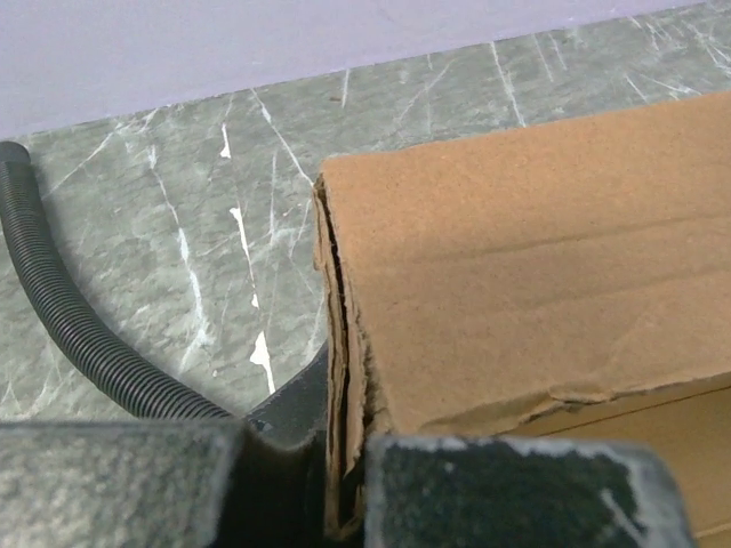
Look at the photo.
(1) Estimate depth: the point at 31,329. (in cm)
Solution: about 30.3 cm
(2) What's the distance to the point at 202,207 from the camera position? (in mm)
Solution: about 363 mm
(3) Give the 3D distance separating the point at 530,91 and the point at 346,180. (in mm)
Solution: about 396 mm
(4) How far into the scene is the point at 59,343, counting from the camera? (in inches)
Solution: about 10.8 in
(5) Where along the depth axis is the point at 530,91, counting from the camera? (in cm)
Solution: about 43.0 cm
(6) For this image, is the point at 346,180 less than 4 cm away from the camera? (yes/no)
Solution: no
